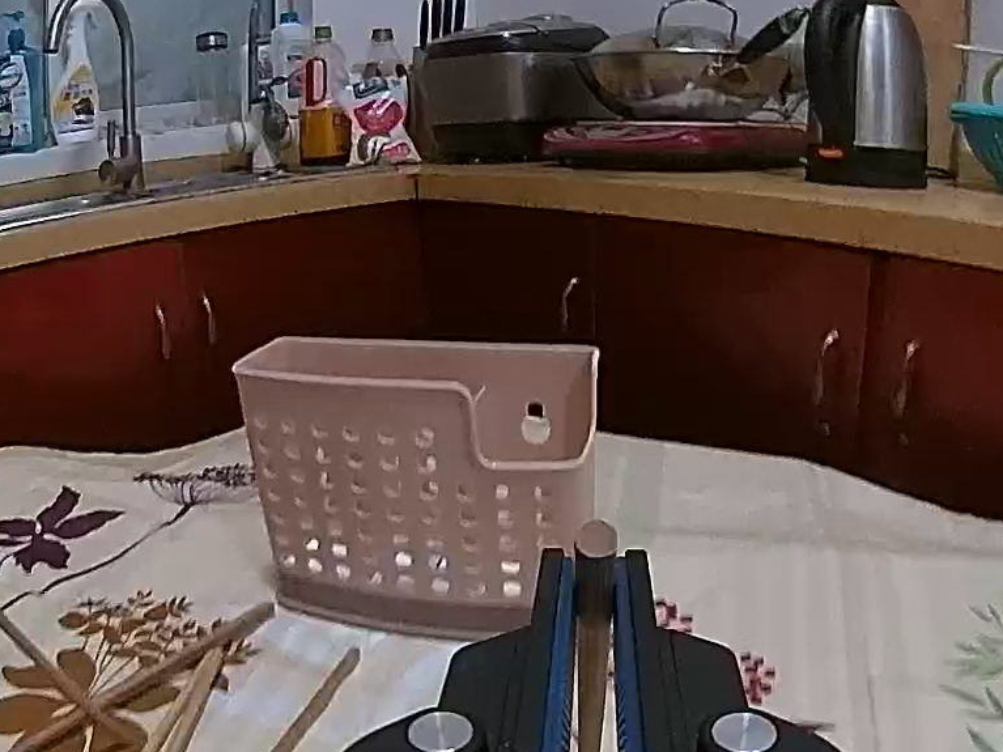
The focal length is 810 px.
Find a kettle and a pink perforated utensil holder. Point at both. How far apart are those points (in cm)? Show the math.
Kettle: pixel (866, 73), depth: about 82.6 cm
Pink perforated utensil holder: pixel (423, 474), depth: about 38.9 cm
Gap in the image plane: about 54.8 cm
Depth gap = 82.6 - 38.9 = 43.7 cm
Total distance = sqrt(gap in the image plane^2 + depth gap^2) = sqrt(54.8^2 + 43.7^2) = 70.1 cm
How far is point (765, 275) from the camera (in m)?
0.792
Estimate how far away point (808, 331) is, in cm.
77.1
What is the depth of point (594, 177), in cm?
97.4
